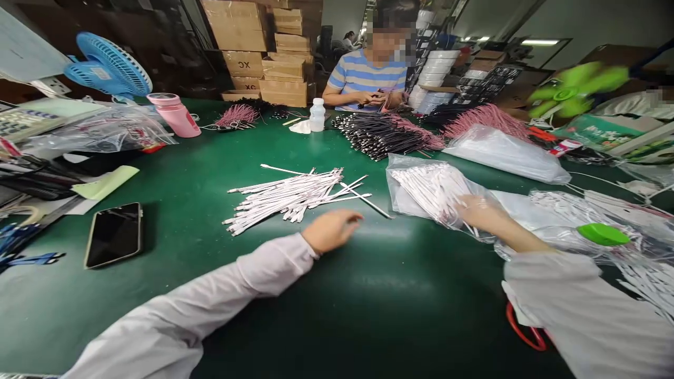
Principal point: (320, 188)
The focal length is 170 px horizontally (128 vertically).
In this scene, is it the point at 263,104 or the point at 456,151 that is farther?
the point at 263,104

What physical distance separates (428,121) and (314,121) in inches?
28.96

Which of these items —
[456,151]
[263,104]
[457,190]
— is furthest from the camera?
[263,104]

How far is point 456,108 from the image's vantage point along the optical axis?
1025mm

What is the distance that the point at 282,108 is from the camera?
3.389 feet

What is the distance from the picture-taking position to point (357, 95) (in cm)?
114.9

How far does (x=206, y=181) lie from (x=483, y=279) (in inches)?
30.08

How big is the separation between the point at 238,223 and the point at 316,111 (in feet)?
2.236

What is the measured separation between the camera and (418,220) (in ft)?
1.455

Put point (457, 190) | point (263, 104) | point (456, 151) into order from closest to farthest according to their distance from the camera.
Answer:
point (457, 190)
point (456, 151)
point (263, 104)

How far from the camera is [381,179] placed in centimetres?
56.7

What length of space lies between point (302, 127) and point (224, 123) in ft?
1.204

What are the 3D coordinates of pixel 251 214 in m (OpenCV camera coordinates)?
(-0.172, 0.084, 0.413)

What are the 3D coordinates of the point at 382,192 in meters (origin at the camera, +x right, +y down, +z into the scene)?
(0.191, 0.014, 0.516)

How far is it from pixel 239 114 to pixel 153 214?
28.22 inches

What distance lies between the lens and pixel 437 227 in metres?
0.430

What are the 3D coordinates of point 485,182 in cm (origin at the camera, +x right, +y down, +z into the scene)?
(66.0, -3.6, 66.6)

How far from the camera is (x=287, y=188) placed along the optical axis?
0.482 metres

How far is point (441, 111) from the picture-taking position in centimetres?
102.6

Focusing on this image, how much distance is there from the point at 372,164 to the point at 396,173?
10.4 centimetres

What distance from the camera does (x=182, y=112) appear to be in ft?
2.055
